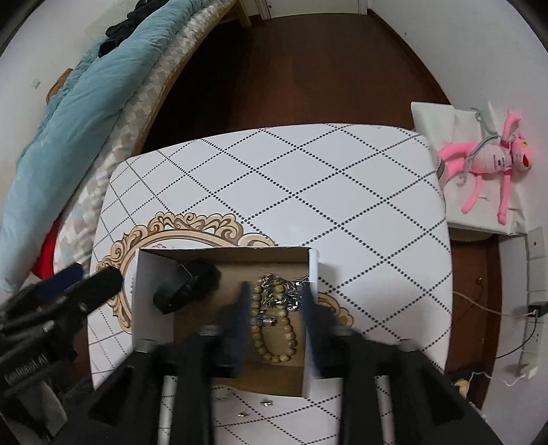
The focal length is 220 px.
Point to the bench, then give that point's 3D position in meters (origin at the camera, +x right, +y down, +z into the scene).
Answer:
(312,176), at (0.046, -0.054, 0.251)

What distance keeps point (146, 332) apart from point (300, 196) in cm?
23.1

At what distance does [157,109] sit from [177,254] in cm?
54.8

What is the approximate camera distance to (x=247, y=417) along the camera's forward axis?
18.0cm

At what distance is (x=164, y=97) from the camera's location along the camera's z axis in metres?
0.56

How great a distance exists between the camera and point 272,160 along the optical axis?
0.27m

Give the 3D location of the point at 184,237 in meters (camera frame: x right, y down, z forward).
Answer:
(-0.117, 0.018, 0.267)

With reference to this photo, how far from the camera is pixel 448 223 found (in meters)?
0.41

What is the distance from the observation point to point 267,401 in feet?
0.60

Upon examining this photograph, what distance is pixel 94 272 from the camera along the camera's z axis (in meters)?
0.29

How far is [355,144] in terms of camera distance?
252 millimetres

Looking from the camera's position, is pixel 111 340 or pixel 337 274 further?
pixel 111 340

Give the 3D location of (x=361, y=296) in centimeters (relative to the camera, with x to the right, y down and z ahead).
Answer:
(8.9, 7.5, 20.0)

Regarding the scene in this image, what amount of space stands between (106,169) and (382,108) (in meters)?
1.00

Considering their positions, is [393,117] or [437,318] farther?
[393,117]

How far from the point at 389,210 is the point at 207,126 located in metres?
0.94

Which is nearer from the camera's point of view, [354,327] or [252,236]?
[354,327]

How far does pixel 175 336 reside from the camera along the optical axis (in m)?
0.23
